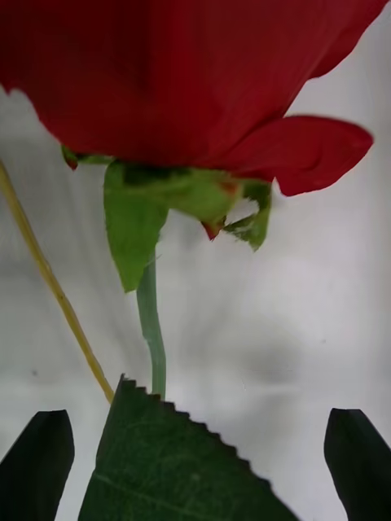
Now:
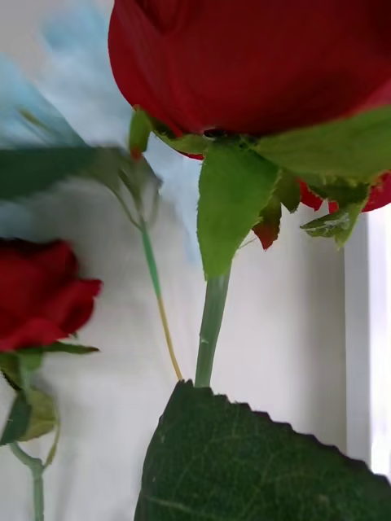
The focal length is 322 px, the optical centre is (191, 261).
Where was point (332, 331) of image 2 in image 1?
out of view
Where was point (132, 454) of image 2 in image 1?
[90, 427]
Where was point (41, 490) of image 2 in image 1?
out of view
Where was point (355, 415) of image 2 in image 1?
out of view
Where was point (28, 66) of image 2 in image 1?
out of view
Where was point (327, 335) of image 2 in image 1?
out of view
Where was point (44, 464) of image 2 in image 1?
out of view
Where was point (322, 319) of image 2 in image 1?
out of view
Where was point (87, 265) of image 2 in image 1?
out of view
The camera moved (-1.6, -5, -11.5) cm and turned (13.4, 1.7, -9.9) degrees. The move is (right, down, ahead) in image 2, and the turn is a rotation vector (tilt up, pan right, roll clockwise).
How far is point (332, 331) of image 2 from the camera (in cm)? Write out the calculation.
Match in image 1: out of view, so can't triangulate
Estimated depth: about 22.0 cm
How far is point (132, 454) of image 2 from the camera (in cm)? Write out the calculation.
Match in image 1: (90, 427)
Lens distortion: small
Without the rotation = (90, 427) rotated by (-13.4, -1.7, 9.9) degrees = (23, 514)
Parallax in x = 23 - 132 = -109 px
Pixels from centre = 23 - 191 = -168 px
Depth = (focal length * move right - pixels from centre * move ahead) / parallax = (322 * (-1.6) - (-168) * (-11.5)) / (-109) = (-515.2 - 1932) / (-109) = -2447.2 / (-109) = 22.5 cm
